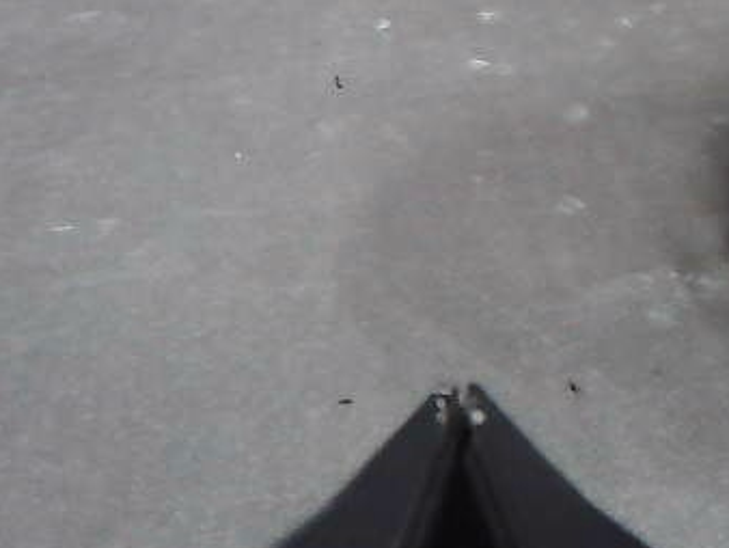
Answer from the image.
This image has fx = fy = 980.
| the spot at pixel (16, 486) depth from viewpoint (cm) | 29.5 |
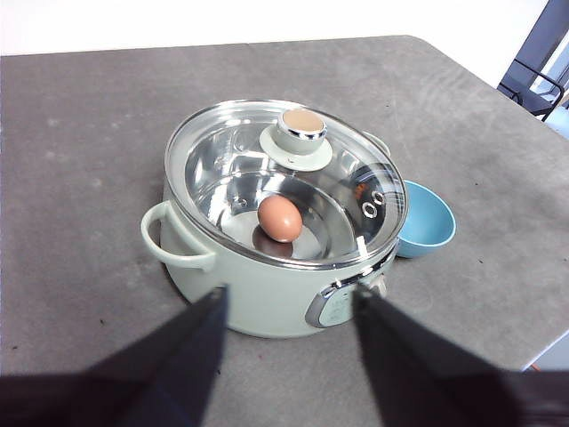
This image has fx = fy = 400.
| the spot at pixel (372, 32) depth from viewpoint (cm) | 106.5 |
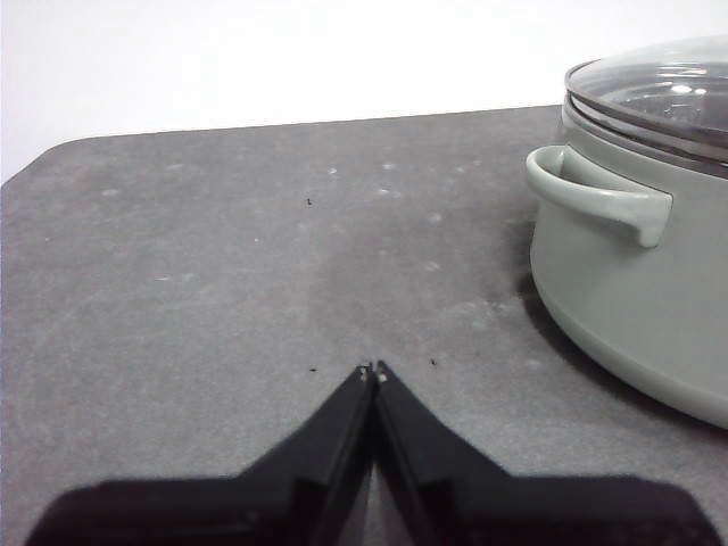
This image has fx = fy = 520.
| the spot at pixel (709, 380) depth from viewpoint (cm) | 22.8 |
